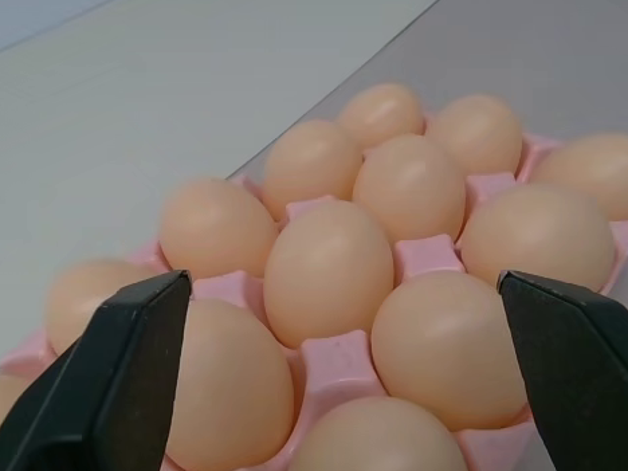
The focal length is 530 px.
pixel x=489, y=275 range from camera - 6 inches
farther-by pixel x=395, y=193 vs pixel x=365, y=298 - 1 inch
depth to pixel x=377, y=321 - 5 inches
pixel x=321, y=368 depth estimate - 5 inches
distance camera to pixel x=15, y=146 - 14 inches
